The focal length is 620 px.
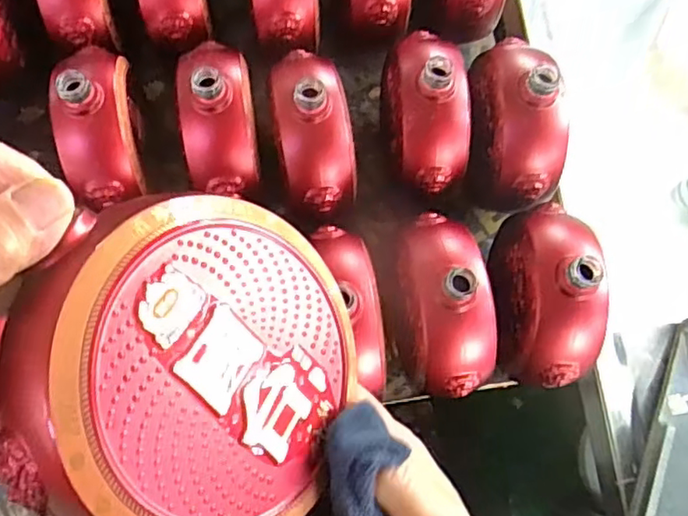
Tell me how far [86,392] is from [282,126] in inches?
13.00

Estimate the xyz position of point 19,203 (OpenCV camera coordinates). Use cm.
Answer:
(-10.3, -1.7, 19.5)

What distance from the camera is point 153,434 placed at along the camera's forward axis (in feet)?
0.66

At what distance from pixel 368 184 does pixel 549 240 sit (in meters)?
0.21

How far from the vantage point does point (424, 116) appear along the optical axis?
1.602ft

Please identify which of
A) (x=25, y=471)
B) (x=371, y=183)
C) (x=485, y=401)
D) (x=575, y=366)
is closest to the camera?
(x=25, y=471)

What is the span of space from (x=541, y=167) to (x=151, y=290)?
0.39 meters

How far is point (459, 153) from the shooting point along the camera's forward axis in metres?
0.50

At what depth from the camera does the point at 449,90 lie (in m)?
0.48

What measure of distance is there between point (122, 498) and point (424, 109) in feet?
1.22

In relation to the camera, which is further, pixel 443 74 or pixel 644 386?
pixel 644 386

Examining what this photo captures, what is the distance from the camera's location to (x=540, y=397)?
1.18 metres

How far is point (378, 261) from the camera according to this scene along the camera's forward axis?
60.4 cm

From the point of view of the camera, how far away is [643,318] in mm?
711

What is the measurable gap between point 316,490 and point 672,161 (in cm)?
72.2

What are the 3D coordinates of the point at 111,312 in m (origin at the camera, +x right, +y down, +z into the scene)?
(-0.075, 0.018, 0.199)

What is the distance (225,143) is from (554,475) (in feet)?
3.19

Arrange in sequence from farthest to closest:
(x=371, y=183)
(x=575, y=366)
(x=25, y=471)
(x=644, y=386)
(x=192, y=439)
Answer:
(x=644, y=386) > (x=371, y=183) > (x=575, y=366) > (x=192, y=439) > (x=25, y=471)

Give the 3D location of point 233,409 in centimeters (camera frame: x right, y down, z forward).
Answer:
(-4.0, 5.5, 22.4)

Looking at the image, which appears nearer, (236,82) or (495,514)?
(236,82)

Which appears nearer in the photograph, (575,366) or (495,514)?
(575,366)

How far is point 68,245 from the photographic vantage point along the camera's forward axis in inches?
8.27

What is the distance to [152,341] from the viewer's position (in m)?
0.21
